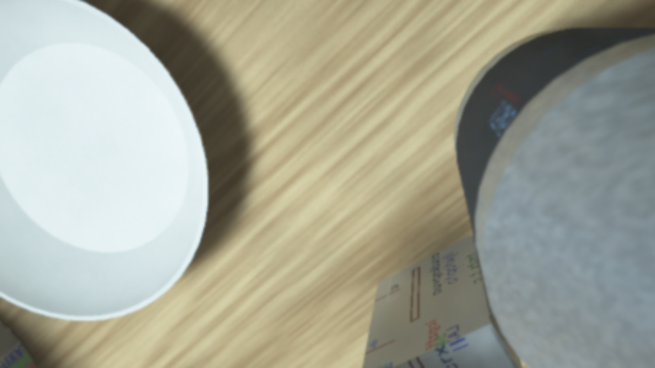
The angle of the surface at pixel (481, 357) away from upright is 90°.
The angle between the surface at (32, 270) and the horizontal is 56°.
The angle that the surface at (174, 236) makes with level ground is 52°.
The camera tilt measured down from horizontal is 71°.
